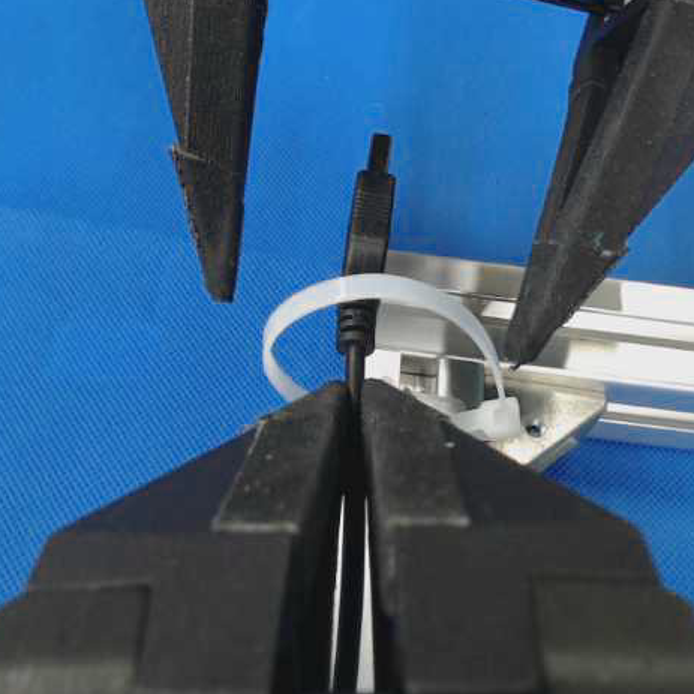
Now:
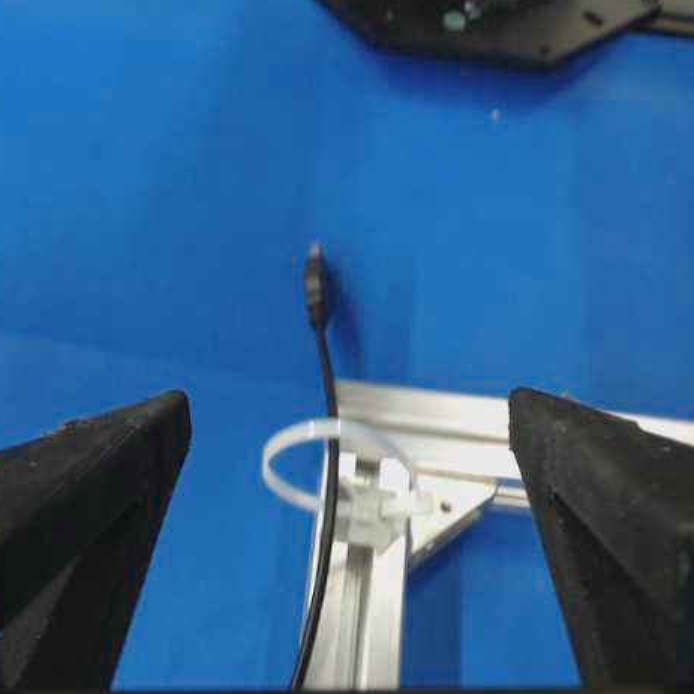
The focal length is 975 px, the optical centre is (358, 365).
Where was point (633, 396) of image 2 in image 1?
out of view
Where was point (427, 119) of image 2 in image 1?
out of view
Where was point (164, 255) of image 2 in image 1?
[133, 89]
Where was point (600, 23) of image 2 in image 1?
out of view
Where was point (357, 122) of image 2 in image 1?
out of view
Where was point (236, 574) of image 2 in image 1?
hidden
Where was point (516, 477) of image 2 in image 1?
[637, 386]
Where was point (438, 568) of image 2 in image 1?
hidden
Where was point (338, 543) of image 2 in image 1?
hidden
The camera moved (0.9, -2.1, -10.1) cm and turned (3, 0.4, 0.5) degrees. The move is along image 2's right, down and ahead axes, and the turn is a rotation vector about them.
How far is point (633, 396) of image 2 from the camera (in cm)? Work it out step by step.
In image 1: out of view, so can't triangulate
Estimated depth: about 37.3 cm
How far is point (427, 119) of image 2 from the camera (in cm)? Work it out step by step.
In image 1: out of view, so can't triangulate
Estimated depth: about 45.1 cm
